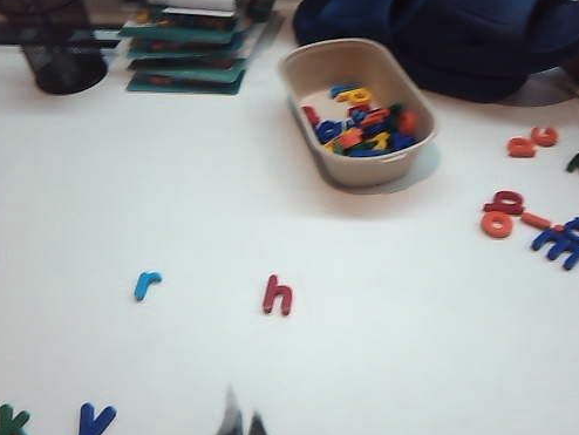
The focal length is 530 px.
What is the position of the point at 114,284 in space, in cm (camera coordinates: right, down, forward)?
(-13.7, 5.2, 41.9)

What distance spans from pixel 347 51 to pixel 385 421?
1.229 feet

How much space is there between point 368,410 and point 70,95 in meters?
0.476

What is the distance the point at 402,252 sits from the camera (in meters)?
0.422

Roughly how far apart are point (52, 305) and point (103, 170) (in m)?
0.153

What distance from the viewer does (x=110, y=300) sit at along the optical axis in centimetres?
40.9

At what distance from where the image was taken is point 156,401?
0.351 metres

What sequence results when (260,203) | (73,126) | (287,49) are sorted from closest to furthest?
1. (260,203)
2. (73,126)
3. (287,49)

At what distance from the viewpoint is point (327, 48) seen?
1.818 ft

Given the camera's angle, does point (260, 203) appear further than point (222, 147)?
No

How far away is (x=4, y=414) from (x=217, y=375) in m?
0.138

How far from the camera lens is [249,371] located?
361 mm

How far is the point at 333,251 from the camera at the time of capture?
42.7cm

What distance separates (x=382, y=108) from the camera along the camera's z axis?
0.539 m

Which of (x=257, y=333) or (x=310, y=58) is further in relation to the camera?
(x=310, y=58)

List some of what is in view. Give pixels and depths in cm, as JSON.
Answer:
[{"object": "table", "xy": [404, 386], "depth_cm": 34.7}]

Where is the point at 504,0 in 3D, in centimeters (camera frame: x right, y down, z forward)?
(19.9, -20.0, 49.4)

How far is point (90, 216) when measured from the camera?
0.472m
